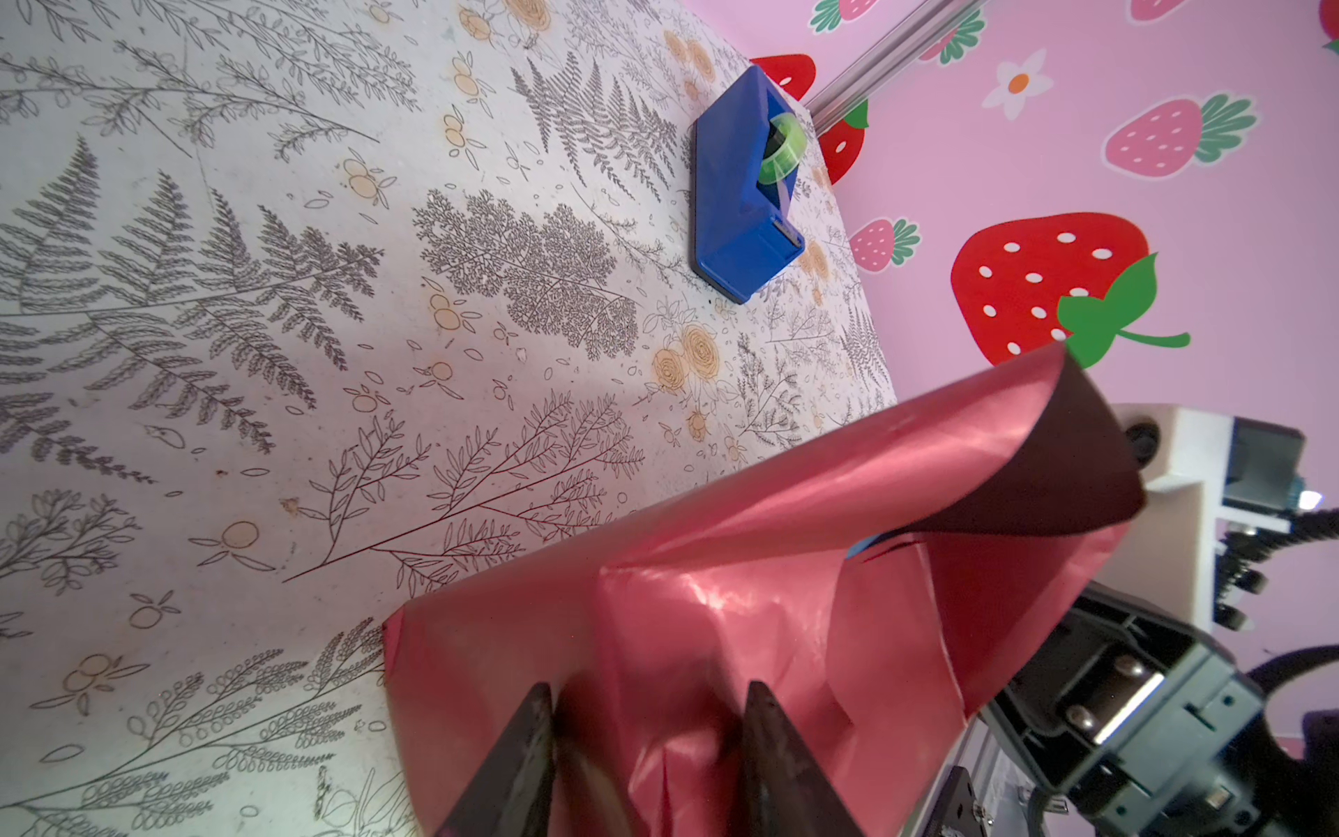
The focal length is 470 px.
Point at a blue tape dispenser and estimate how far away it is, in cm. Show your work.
Pixel: (750, 144)
Endpoints: (692, 183), (794, 185)
Apparent size = sqrt((794 - 692)^2 + (185 - 183)^2) = 102 px
Physical size ≈ 8.0 cm
Distance from the camera = focal length * physical size / apparent size = 470 * 8.0 / 102 = 36.9 cm
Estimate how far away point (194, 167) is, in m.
0.163
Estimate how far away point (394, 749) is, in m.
0.162
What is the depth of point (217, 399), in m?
0.153
